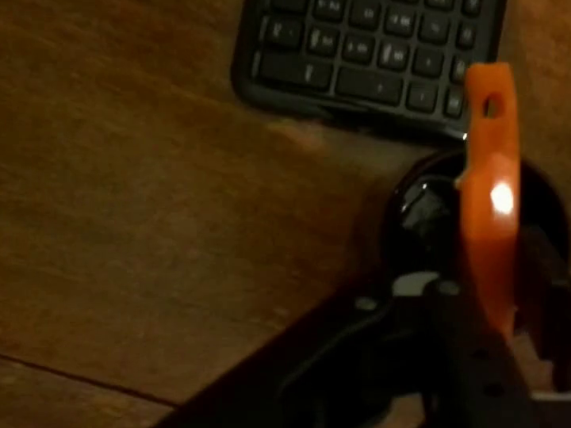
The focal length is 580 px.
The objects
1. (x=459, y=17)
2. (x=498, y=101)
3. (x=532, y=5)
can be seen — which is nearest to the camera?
(x=498, y=101)

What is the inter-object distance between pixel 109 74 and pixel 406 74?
0.155 m

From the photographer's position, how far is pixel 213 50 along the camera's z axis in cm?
32.2

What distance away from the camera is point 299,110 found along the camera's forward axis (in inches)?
12.11

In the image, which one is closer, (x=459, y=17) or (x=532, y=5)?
(x=459, y=17)

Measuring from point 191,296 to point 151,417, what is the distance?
0.218 feet

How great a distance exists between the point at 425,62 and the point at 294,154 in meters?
0.086

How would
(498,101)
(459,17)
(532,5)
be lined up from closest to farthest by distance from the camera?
(498,101)
(459,17)
(532,5)

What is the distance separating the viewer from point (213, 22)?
0.322 metres

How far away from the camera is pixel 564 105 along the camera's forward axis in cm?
32.1

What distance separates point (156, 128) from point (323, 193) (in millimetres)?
95

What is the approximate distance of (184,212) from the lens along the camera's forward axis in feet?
1.056

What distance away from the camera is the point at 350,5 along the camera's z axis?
30.3cm

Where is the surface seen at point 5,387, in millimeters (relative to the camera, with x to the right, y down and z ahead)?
(-139, 88, 323)

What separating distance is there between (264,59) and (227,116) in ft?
0.125

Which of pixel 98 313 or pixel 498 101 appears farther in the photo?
pixel 98 313

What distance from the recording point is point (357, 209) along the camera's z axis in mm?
322

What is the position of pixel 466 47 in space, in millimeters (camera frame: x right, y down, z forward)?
(96, -89, 298)

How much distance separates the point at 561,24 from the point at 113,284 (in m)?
0.290

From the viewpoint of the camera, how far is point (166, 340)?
323 millimetres

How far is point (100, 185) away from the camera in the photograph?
32.2 centimetres

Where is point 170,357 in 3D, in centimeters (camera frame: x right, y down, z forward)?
(-5.9, 7.5, 32.3)

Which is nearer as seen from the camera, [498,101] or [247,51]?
[498,101]
